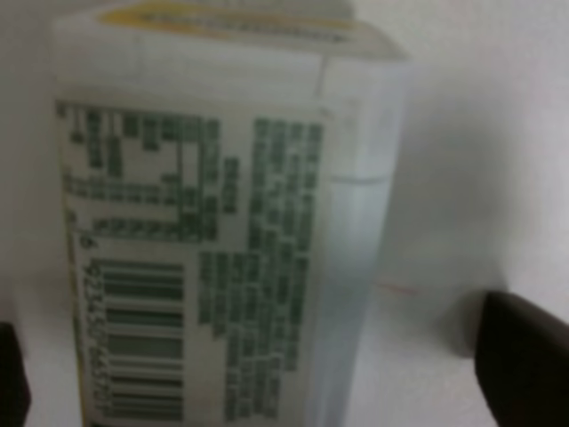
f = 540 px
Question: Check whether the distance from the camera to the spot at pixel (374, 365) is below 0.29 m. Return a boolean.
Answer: true

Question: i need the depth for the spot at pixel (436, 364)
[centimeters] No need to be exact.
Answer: ~12 cm

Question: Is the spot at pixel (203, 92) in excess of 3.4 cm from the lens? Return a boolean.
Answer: true

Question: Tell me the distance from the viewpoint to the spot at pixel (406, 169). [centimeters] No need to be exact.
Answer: ~10 cm

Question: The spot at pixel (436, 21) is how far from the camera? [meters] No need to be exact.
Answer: ~0.09 m

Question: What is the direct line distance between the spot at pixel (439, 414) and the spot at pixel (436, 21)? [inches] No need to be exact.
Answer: ~3 in

